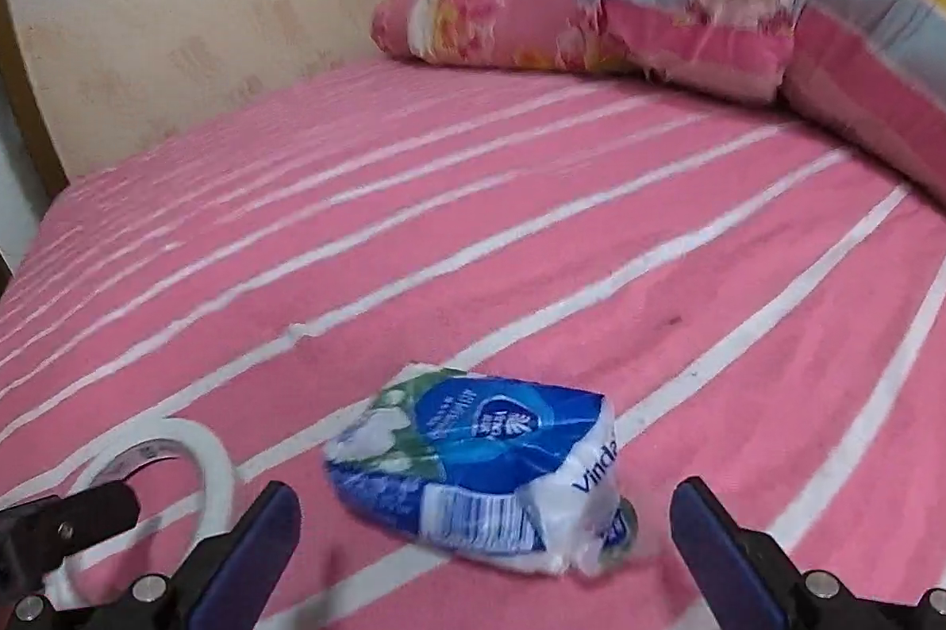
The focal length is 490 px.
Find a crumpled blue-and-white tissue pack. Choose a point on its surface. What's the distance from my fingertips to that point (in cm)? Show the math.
Where the fingertips would meet: at (490, 489), depth ≈ 12.9 cm
Crumpled blue-and-white tissue pack: at (476, 473), depth ≈ 13.2 cm
Forward = object depth - fingertip depth = 13.2 - 12.9 = 0.3 cm
Right of the fingertips ≈ -0.4 cm
Down from the fingertips ≈ -0.4 cm
Distance = sqrt(forward^2 + right^2 + down^2) = sqrt(0.3^2 + (-0.4)^2 + (-0.4)^2) = 0.6 cm
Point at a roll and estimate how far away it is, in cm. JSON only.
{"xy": [218, 473], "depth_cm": 16.3}
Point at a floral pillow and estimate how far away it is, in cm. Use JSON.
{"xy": [476, 17], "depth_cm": 58.4}
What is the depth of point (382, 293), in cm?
23.7
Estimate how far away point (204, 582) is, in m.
0.071
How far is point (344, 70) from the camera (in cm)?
91.5
